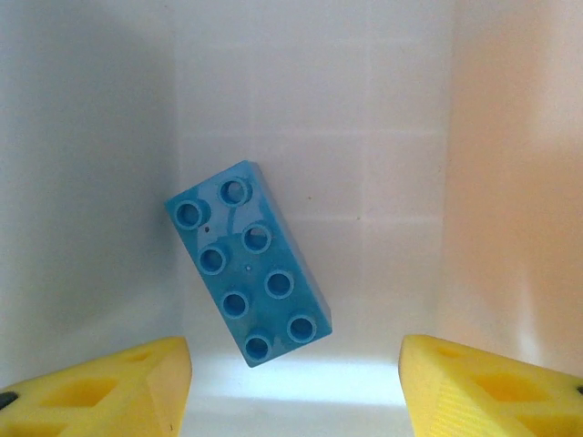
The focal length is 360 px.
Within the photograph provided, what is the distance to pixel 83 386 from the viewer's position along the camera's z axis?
0.230 ft

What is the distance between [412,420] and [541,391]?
0.032m

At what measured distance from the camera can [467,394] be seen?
0.201ft

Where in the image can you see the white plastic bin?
[383, 100]

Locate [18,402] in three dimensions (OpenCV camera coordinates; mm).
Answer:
(-46, 32, 61)

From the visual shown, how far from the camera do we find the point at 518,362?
72mm

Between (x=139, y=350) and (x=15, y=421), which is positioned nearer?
(x=15, y=421)

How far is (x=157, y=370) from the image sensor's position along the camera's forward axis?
7.4 centimetres

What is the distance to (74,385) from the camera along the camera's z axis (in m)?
0.069

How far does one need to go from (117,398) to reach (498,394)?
72 mm

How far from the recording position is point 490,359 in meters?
0.074

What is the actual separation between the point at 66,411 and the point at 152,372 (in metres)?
0.016

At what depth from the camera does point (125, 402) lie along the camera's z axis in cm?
6.1

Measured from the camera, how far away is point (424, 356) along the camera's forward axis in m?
0.078

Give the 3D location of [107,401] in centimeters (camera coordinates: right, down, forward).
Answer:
(-3.1, 3.1, 6.1)

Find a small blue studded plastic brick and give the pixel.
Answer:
[248, 264]

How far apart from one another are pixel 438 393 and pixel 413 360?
0.044 ft
